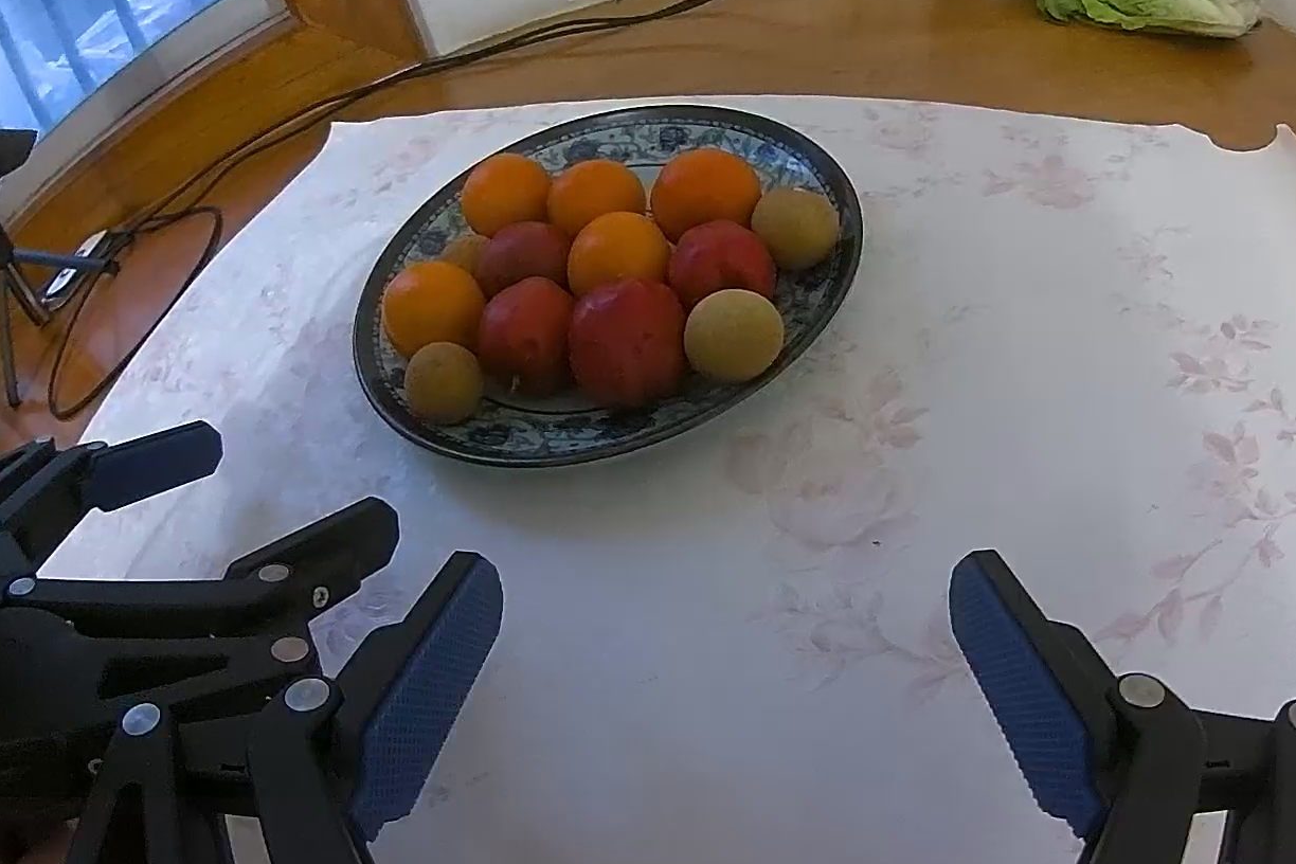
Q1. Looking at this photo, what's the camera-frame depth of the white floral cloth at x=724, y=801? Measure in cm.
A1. 11.7 cm

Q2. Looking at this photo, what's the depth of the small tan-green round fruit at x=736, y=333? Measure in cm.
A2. 15.6 cm

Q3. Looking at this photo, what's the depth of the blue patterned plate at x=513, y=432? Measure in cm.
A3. 17.4 cm

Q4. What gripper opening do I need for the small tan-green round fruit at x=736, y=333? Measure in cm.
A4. 2.5 cm

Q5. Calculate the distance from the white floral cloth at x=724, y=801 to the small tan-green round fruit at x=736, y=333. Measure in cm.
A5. 10.7 cm

